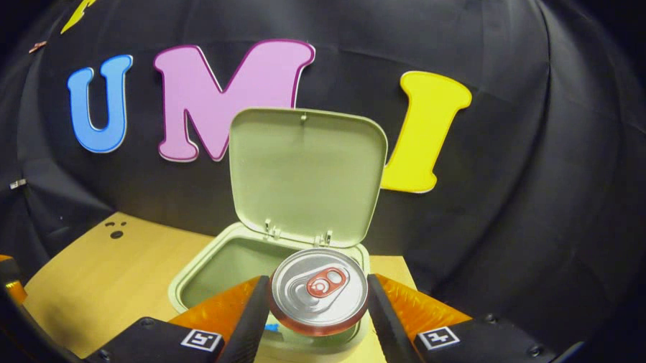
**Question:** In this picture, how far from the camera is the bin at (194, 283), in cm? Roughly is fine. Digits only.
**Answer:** 21

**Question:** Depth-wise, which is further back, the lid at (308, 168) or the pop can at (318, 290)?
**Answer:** lid

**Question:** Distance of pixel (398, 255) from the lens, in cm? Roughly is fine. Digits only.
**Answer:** 62

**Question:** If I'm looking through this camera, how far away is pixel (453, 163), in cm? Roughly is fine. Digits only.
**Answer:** 45

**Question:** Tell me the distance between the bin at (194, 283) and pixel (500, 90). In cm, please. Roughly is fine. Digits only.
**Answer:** 66

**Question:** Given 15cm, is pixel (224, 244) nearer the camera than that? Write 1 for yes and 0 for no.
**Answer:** 0

